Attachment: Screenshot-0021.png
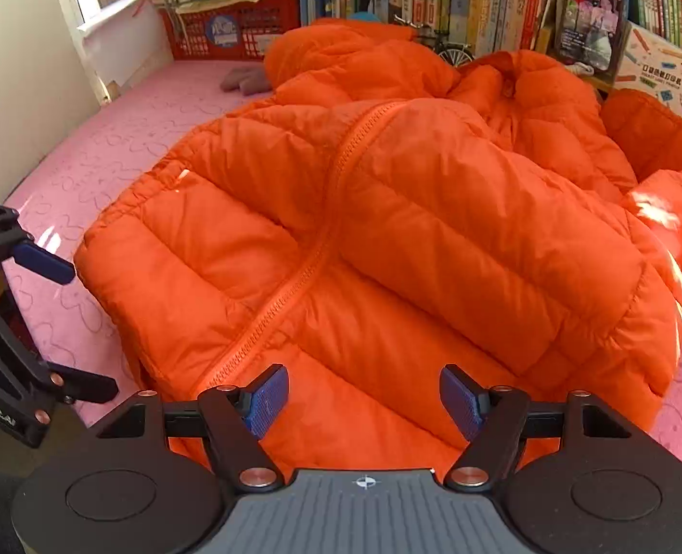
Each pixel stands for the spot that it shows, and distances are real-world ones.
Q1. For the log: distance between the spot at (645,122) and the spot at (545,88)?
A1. Going straight from the spot at (645,122) to the spot at (545,88) covers 12.0 cm.

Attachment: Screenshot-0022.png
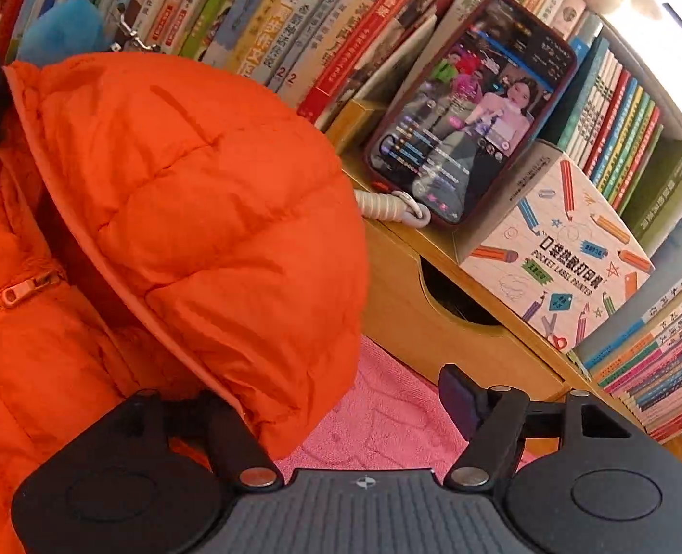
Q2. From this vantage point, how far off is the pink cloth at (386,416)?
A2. The camera is separated from the pink cloth at (386,416) by 21.7 cm.

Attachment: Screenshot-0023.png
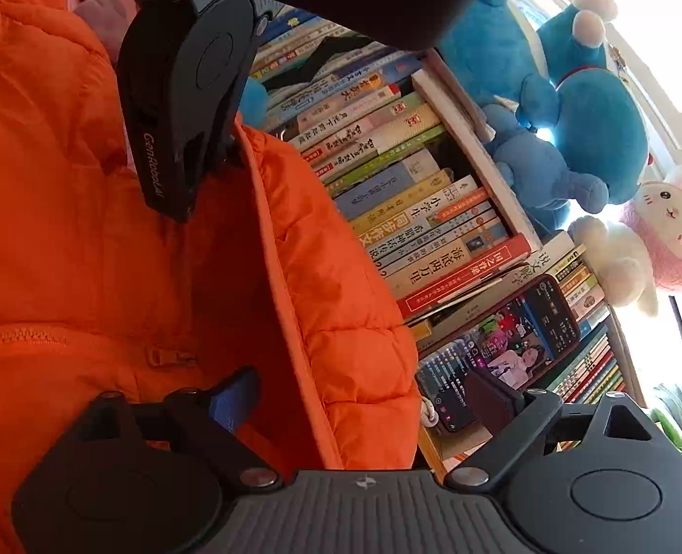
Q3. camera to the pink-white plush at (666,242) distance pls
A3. Seen from the camera, the pink-white plush at (666,242) lies at a depth of 28.6 cm.

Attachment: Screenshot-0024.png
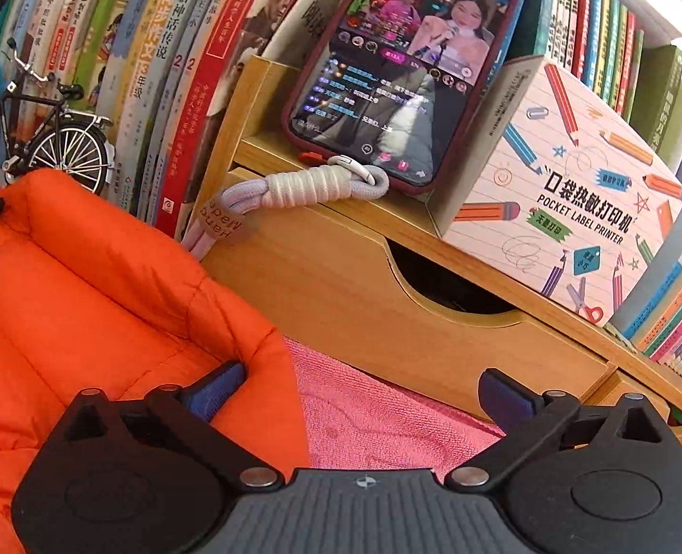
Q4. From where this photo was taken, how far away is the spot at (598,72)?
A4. The estimated depth of the spot at (598,72) from the camera is 15.7 cm.

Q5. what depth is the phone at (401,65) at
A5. The phone at (401,65) has a depth from the camera of 14.3 cm.

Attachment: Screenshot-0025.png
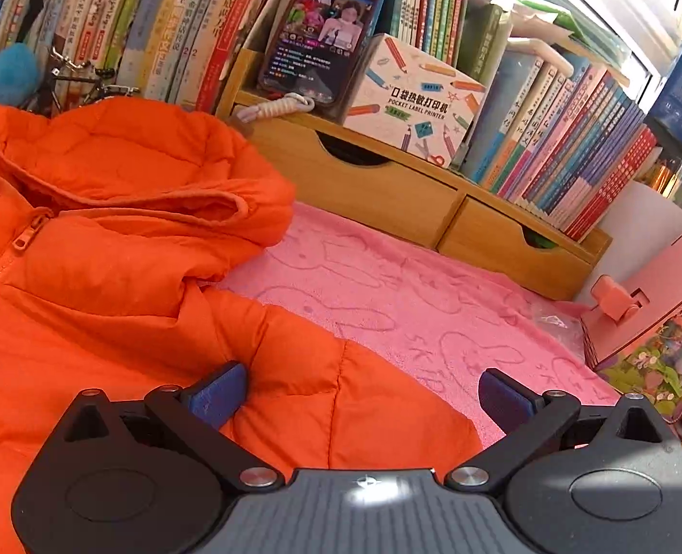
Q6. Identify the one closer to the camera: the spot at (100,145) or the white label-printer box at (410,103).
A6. In the depth comparison of the spot at (100,145) and the white label-printer box at (410,103), the closer one is the spot at (100,145).

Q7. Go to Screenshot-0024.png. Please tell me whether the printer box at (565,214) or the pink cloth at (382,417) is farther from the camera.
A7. When the printer box at (565,214) and the pink cloth at (382,417) are compared by camera distance, the farther is the pink cloth.

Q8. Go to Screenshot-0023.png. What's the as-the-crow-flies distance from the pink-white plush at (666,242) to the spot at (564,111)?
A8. The direct distance between the pink-white plush at (666,242) and the spot at (564,111) works out to 19.7 cm.

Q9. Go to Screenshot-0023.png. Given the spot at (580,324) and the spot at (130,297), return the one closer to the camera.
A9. Weighing the spot at (580,324) against the spot at (130,297) for camera distance, the nearer is the spot at (130,297).

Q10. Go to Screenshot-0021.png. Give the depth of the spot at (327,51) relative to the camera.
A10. The depth of the spot at (327,51) is 27.0 cm.

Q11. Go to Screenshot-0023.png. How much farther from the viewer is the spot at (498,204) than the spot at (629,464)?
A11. With the spot at (629,464) set to zero depth, the spot at (498,204) sits at 23.7 cm.

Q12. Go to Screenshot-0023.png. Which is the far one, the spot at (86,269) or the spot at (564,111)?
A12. Comparing the spot at (86,269) with the spot at (564,111), the object at greater depth is the spot at (564,111).

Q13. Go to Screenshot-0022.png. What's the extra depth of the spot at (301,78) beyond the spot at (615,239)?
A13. The spot at (301,78) sits deeper in the scene than the spot at (615,239), by 4.1 cm.

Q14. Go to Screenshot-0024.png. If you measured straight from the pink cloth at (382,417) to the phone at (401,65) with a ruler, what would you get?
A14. The real-world distance between the pink cloth at (382,417) and the phone at (401,65) is approximately 16.8 cm.

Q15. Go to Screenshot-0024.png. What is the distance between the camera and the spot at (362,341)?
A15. The camera sees the spot at (362,341) at a depth of 17.3 cm.

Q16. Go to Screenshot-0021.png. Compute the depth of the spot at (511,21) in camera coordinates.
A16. The camera depth at the spot at (511,21) is 36.8 cm.

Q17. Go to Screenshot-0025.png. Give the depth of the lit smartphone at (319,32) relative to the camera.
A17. The lit smartphone at (319,32) lies at roughly 27.6 cm from the camera.

